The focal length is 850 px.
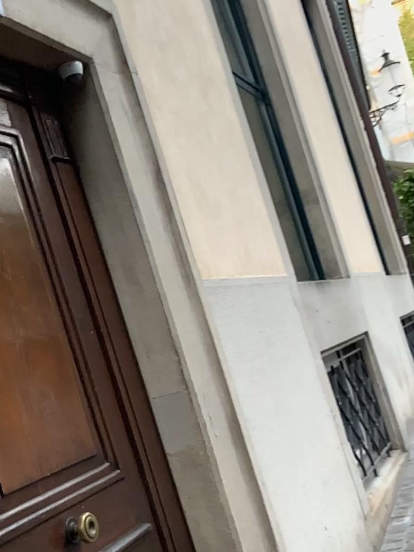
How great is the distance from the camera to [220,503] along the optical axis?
107 inches

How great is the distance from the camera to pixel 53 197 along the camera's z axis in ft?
8.65

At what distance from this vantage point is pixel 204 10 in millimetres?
4425

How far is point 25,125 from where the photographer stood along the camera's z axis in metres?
2.61

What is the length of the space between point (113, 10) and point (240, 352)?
52.2 inches

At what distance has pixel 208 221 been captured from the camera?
3.41 metres

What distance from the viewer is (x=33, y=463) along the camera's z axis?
2123 millimetres

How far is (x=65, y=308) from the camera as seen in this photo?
250 centimetres

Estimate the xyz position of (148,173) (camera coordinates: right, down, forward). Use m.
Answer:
(-0.20, -0.35, 2.92)

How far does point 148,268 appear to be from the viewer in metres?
2.77

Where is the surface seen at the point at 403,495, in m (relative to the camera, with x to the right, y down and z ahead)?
(1.13, 1.26, 4.80)

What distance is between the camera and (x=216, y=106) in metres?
4.04

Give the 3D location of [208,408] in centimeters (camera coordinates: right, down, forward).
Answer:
(0, 43, 276)

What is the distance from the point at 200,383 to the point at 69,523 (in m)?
0.75
